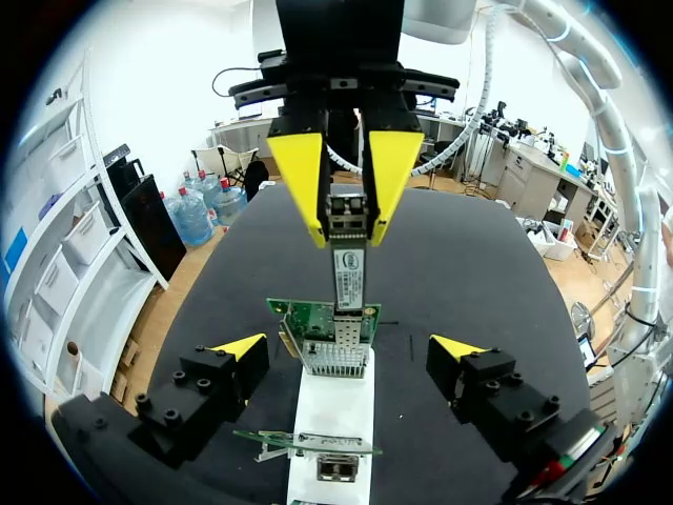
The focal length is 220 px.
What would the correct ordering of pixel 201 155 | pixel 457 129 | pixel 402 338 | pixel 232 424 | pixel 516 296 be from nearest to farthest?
pixel 232 424 < pixel 402 338 < pixel 516 296 < pixel 201 155 < pixel 457 129

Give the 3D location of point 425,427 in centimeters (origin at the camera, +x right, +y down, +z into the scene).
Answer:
(8.4, 18.3, 17.4)

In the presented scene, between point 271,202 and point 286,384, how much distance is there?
399 millimetres

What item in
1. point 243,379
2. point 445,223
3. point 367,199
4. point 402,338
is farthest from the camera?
point 445,223

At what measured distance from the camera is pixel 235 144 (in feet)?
8.234

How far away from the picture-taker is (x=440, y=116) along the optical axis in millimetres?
1869

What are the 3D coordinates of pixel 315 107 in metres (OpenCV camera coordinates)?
(-0.018, -0.088, 0.108)

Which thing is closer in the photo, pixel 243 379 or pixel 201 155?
pixel 243 379

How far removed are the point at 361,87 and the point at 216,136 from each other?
283.8 cm

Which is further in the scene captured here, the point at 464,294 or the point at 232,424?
the point at 464,294

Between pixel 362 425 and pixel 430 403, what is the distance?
0.080 metres

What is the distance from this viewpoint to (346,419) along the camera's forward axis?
180 millimetres

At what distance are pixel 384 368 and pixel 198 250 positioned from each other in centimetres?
177.8

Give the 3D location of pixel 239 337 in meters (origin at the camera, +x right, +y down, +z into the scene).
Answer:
(-0.141, 0.105, 0.252)

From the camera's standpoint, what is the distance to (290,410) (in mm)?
191

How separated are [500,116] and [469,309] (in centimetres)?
219.3

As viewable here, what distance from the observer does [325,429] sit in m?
0.170

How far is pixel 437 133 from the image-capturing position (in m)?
2.028

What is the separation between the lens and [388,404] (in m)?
0.198

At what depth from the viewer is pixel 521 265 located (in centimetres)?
34.1

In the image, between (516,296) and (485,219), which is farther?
(485,219)

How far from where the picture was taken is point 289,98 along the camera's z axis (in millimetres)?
110

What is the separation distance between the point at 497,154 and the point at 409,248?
2031 mm
